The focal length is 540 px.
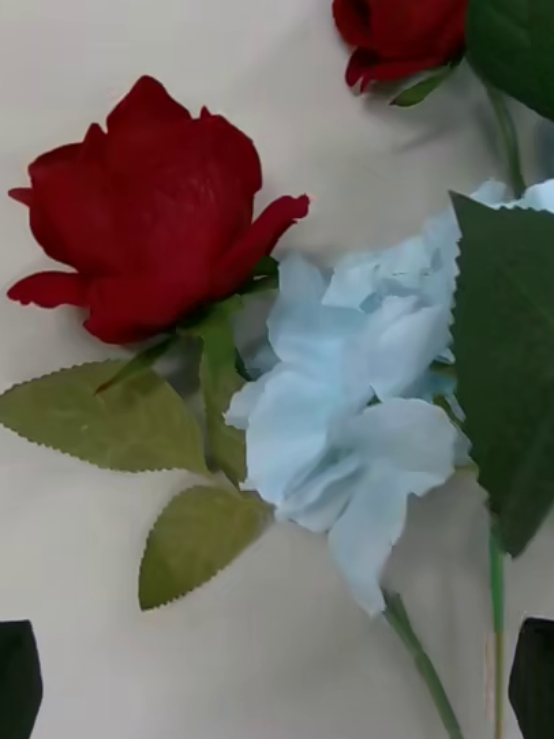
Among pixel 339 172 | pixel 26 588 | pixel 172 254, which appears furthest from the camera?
pixel 339 172

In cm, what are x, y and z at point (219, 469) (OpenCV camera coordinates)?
(-2.2, 3.8, 20.1)

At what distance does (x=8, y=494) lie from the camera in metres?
0.190

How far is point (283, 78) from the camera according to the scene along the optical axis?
0.219 meters

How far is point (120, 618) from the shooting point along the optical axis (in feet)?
0.628

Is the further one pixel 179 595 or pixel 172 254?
pixel 179 595

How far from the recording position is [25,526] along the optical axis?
7.46 inches

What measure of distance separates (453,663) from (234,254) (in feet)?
0.583

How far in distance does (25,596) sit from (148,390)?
85 millimetres

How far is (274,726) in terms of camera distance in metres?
0.196

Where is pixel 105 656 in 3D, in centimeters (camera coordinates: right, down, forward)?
(-6.1, 10.3, 18.9)

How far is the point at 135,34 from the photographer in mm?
211

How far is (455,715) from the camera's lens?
20.6 cm

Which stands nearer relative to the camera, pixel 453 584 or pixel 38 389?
pixel 38 389

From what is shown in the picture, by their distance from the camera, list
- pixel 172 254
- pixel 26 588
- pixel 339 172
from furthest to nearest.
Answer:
pixel 339 172 → pixel 26 588 → pixel 172 254

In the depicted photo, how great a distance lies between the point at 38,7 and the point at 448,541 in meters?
0.265

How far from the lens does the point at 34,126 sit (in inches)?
7.97

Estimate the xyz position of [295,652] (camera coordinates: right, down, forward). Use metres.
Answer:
(0.007, 0.106, 0.199)

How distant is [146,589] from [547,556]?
6.32 inches

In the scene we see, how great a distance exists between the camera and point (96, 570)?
0.628 ft

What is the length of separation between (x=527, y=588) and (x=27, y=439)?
202mm

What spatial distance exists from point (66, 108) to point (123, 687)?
0.712 feet
